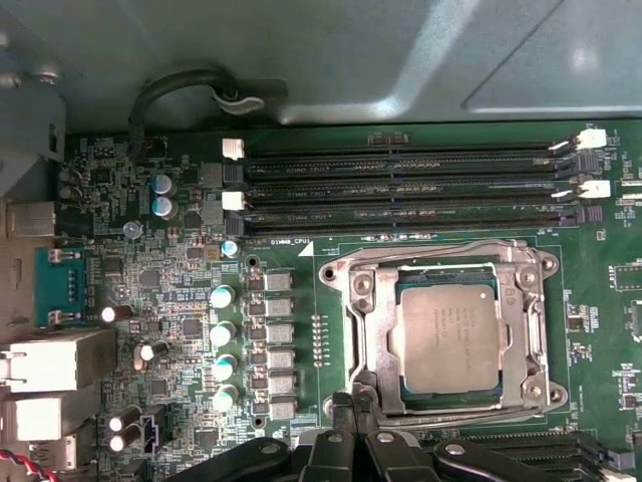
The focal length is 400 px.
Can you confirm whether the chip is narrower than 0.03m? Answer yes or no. no
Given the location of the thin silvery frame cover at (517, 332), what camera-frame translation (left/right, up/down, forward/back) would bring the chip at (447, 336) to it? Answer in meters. 0.029 to the right; 0.001 up; 0.002 forward
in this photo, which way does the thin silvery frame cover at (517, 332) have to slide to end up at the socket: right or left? left
